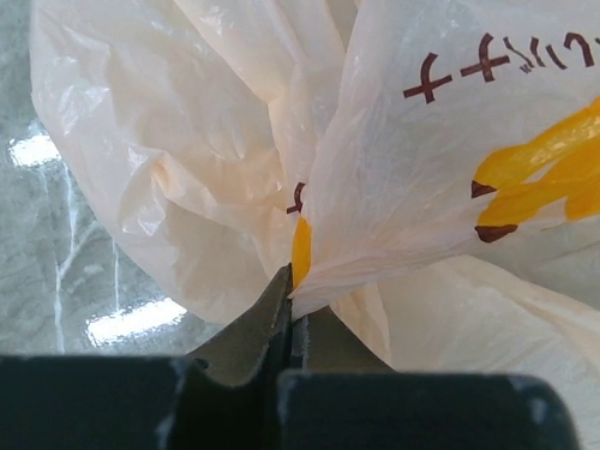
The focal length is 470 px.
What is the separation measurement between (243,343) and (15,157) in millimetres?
203

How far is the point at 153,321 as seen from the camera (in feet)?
0.83

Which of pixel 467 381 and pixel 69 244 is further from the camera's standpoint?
pixel 69 244

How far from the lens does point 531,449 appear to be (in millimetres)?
30

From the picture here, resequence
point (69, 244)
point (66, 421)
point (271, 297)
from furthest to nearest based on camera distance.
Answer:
point (69, 244), point (271, 297), point (66, 421)

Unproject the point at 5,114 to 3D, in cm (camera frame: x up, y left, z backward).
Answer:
(5.3, 14.2, -23.0)

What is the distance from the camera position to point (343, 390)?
1.29 inches

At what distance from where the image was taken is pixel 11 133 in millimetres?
232

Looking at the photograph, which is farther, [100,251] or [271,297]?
[100,251]

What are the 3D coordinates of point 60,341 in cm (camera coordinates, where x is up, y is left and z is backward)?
(-6.1, 12.6, -25.1)

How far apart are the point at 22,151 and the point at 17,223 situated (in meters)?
0.04

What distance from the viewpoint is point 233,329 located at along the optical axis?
0.10 m

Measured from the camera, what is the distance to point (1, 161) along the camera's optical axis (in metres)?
0.23

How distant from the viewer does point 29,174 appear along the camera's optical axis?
0.24m

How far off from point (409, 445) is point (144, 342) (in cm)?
24.7

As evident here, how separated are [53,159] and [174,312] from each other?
9.8 cm

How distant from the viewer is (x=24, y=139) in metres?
0.23

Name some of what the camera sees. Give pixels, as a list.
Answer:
- bag (441, 125)
